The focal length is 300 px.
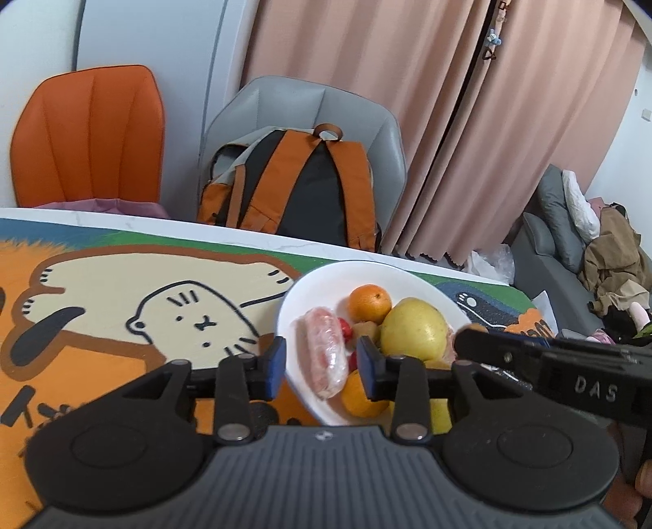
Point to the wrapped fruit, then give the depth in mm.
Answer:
(326, 352), 219 mm

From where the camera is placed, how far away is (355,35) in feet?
3.318

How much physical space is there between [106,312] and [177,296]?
0.247 ft

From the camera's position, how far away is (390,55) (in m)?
1.073

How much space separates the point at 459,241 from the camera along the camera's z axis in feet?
6.074

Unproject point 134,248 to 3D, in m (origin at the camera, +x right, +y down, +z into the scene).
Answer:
(-0.219, -0.027, 0.305)

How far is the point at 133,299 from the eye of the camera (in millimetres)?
255

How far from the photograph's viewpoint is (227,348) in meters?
0.250

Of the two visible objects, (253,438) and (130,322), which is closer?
(253,438)

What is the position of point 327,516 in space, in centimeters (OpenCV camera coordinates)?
(0.1, 4.0, 3.8)

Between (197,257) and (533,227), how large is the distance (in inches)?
80.27

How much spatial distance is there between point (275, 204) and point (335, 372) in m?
0.416

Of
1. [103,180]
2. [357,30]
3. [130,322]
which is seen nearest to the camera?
[130,322]

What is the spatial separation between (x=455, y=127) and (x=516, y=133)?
0.419 meters

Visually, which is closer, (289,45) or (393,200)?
(393,200)

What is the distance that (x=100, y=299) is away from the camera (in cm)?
24.0

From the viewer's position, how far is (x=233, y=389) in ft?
0.254

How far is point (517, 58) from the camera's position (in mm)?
1012
